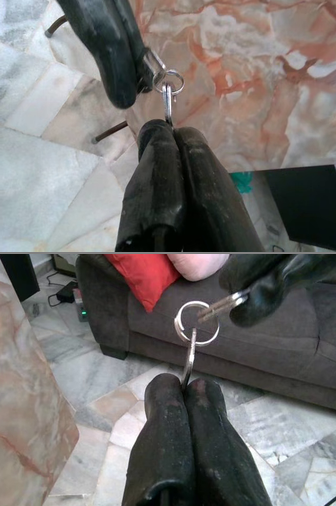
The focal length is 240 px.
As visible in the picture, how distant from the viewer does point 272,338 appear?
2.711 feet

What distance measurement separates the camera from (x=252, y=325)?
0.11 metres

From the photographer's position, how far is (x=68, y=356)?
106.3 centimetres

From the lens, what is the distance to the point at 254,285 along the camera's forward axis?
3.89 inches

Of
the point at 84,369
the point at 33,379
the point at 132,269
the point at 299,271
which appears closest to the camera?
the point at 299,271

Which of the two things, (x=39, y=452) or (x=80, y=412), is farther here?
(x=80, y=412)

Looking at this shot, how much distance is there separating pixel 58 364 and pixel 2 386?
2.419 ft

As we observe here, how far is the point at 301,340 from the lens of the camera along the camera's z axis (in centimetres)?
81.6

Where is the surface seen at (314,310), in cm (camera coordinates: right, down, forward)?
(51.8, -24.7, 84.4)

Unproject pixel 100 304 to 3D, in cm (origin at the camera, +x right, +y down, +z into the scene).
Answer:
(-25.9, -28.7, 89.8)

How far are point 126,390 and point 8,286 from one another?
0.70 m

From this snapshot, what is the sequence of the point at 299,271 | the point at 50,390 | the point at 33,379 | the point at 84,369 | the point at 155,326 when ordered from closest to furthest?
1. the point at 299,271
2. the point at 33,379
3. the point at 50,390
4. the point at 155,326
5. the point at 84,369

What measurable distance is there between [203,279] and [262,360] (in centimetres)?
36.6

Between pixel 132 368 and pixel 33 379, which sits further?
pixel 132 368

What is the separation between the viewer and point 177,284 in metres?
0.82

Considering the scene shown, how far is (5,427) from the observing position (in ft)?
1.16

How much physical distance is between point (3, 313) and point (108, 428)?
624 millimetres

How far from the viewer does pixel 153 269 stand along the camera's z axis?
73.6 centimetres

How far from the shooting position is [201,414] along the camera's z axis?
0.07 m

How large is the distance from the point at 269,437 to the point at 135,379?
59.4 centimetres

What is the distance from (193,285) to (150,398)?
82.2 cm

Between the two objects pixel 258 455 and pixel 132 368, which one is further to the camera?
pixel 132 368

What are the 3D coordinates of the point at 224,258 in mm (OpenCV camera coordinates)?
(205, -440, 857)
